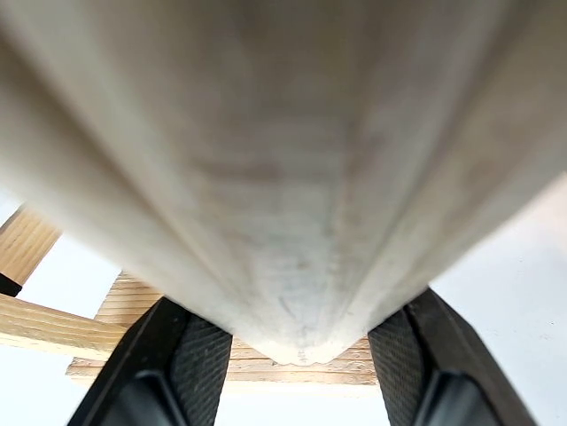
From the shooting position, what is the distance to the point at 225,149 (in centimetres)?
4.0

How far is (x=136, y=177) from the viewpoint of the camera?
0.140 feet

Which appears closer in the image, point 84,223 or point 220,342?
point 84,223

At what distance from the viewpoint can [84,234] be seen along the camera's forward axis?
48 millimetres

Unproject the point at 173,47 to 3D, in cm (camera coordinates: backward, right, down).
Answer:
(-3.5, -1.5, -2.3)

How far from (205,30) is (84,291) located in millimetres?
318

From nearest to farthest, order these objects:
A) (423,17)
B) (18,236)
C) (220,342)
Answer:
(423,17) < (220,342) < (18,236)

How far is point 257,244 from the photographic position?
0.165ft

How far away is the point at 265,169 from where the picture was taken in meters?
0.04

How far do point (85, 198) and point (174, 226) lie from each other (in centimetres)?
1.4

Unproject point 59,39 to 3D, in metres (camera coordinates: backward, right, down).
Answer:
(-0.035, -0.030, -0.025)

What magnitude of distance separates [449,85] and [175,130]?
0.04 metres

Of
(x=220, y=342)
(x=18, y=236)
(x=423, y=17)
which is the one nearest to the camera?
(x=423, y=17)

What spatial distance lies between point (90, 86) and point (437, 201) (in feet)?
0.18

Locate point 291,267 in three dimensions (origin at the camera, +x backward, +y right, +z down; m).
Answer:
(-0.054, 0.000, 0.008)

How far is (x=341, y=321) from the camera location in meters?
0.07

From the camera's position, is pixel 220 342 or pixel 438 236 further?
pixel 220 342

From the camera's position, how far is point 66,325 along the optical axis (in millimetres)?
129

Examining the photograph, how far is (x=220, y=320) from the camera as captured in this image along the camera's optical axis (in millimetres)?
68

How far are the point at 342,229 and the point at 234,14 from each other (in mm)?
34

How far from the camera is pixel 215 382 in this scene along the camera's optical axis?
0.243 feet

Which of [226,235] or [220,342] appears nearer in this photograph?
[226,235]

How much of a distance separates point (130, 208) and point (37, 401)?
0.27 meters
